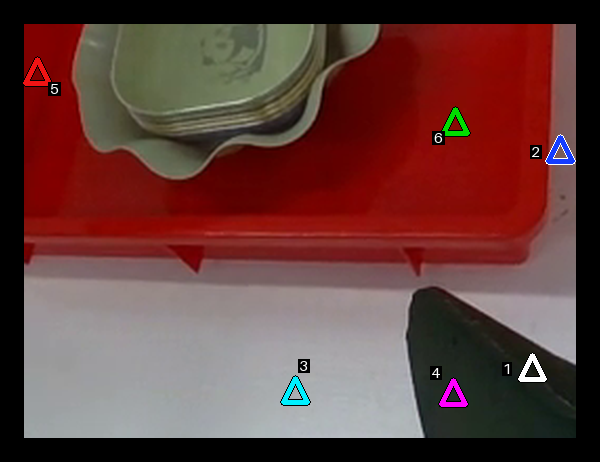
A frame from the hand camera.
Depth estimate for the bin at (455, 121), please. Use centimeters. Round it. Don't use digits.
Fifty-three centimetres
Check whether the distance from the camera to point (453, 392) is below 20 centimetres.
Yes
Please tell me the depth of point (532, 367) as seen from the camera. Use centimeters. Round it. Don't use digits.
Eleven centimetres
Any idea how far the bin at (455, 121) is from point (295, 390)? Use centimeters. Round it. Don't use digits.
Nineteen centimetres
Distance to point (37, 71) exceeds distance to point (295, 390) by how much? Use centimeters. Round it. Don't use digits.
Eighteen centimetres
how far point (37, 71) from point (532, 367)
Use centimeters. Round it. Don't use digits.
Sixty-three centimetres
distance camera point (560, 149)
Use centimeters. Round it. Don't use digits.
Fifty centimetres
